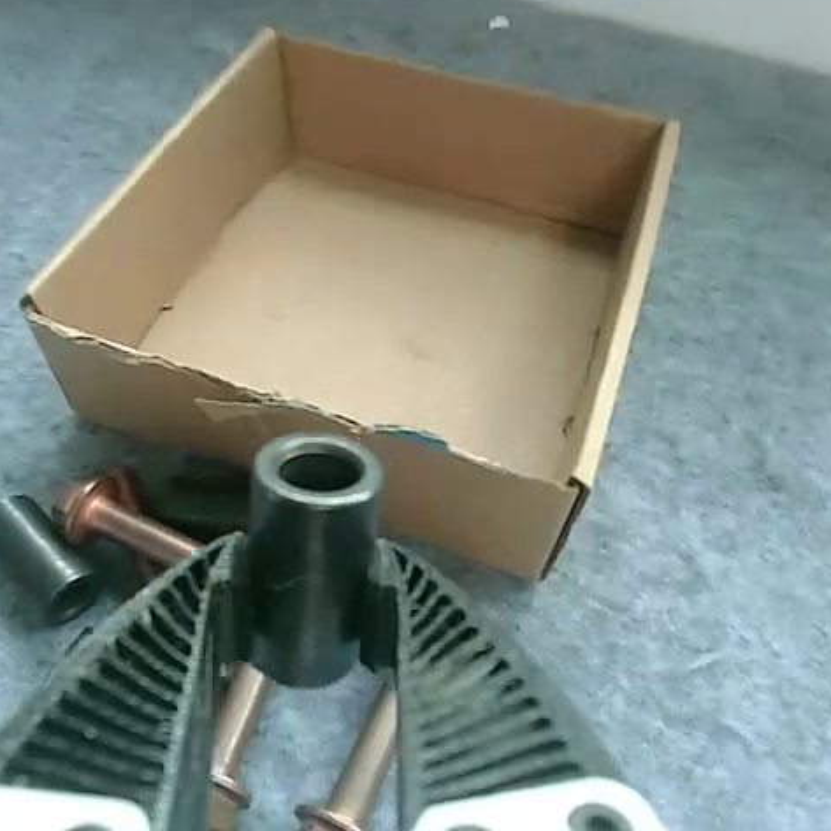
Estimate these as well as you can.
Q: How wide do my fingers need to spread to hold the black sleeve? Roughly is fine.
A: 19 mm.
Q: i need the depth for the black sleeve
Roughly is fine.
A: 107 mm.
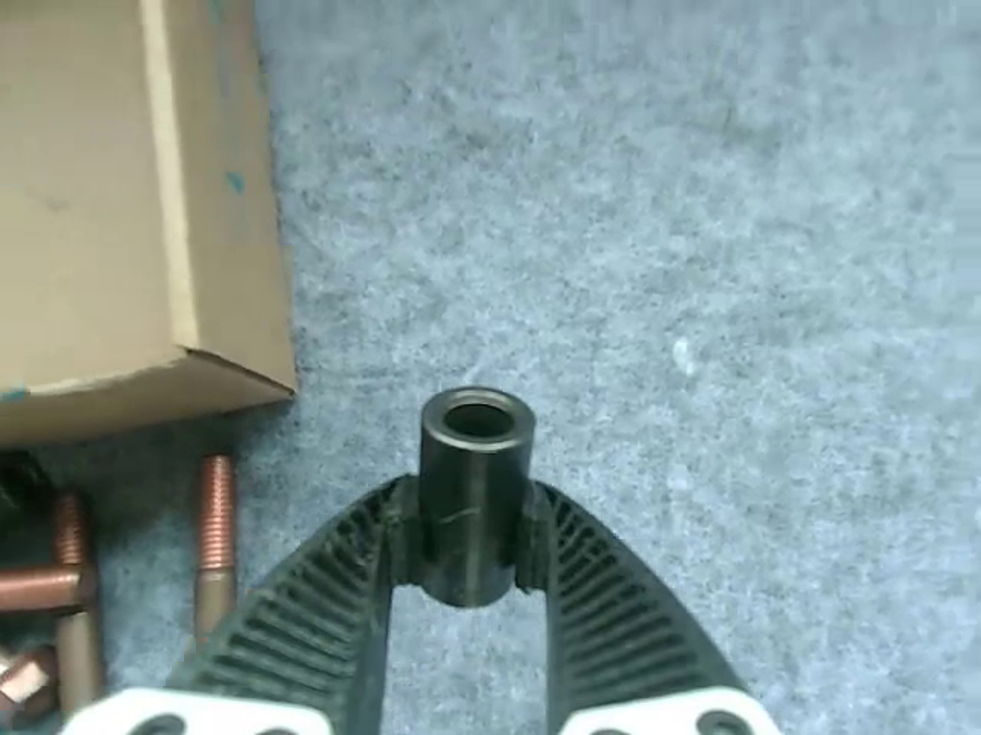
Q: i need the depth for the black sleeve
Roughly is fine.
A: 106 mm.
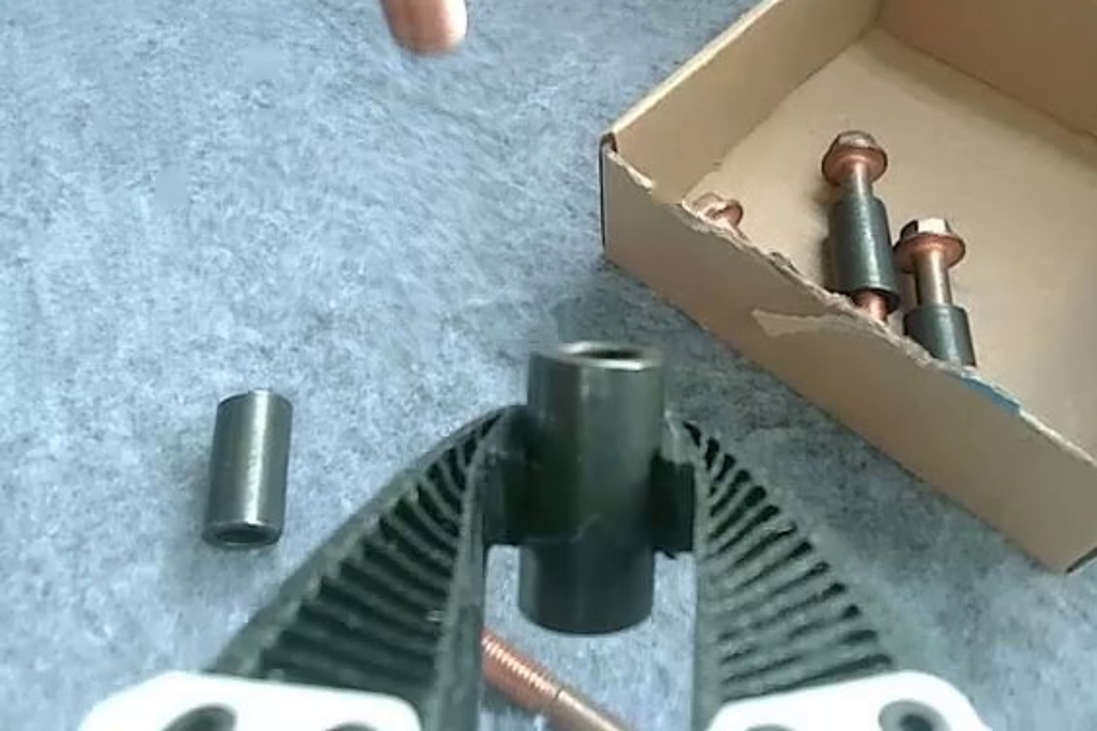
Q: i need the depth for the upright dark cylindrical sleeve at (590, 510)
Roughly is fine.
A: 114 mm.
